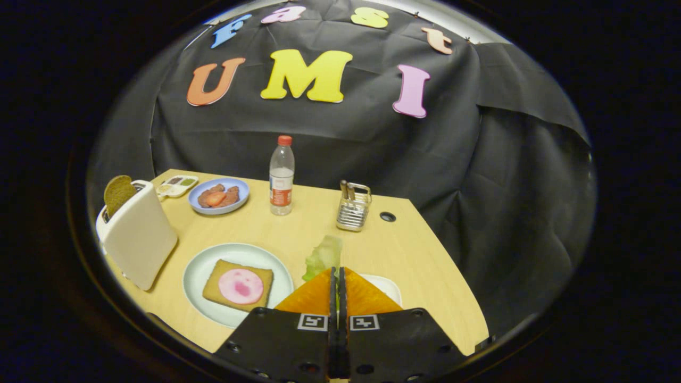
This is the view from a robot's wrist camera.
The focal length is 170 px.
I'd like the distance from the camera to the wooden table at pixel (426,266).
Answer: roughly 35.5 cm
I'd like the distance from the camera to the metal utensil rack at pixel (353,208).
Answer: roughly 44.9 cm
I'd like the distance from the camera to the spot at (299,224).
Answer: roughly 45.1 cm
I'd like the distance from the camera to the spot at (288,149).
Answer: roughly 39.4 cm
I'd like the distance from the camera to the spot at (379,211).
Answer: roughly 59.0 cm
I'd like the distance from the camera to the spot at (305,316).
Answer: roughly 6.0 cm
